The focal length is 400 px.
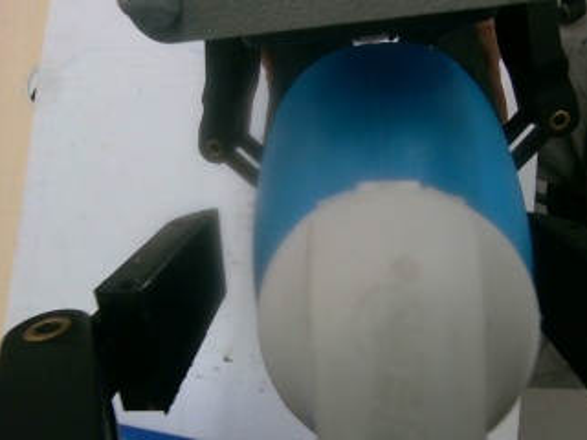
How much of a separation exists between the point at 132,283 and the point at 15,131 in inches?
18.48

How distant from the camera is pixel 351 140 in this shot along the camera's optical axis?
0.225 feet

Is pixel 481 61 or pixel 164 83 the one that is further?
pixel 164 83

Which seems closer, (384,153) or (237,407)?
(384,153)

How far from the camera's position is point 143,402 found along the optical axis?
0.098 m

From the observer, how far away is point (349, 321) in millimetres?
40

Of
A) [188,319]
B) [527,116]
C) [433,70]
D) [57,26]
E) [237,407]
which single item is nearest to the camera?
[433,70]

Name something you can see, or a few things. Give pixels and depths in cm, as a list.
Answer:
- white cap (398, 319): 3.9 cm

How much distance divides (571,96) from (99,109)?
0.441 m

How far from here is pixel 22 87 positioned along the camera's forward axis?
0.463 meters

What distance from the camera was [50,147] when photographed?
43.5cm

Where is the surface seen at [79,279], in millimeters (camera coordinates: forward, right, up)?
(414, -213, -60)

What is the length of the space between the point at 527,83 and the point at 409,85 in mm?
37

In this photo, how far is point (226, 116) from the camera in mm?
93

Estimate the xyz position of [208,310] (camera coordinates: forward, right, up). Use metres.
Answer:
(0.121, -0.025, -0.027)

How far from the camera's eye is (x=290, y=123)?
6.5 cm

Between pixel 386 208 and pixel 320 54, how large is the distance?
0.168 ft

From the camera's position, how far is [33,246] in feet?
1.412
